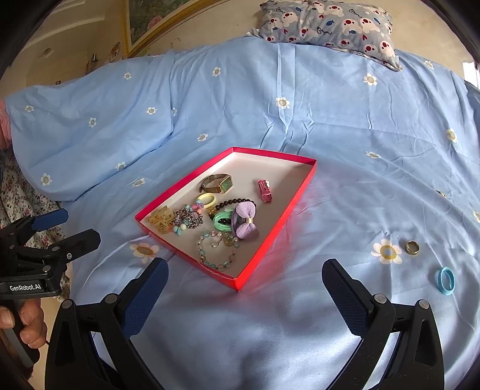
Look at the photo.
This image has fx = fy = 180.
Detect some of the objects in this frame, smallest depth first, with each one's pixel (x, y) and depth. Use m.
1. beaded bracelet: [203, 260]; 0.215 m
2. purple bow hair tie: [243, 226]; 0.231 m
3. green hair tie: [220, 226]; 0.255 m
4. pink hair clip: [266, 196]; 0.295 m
5. gold wristwatch: [226, 183]; 0.334 m
6. red shallow box: [276, 181]; 0.341 m

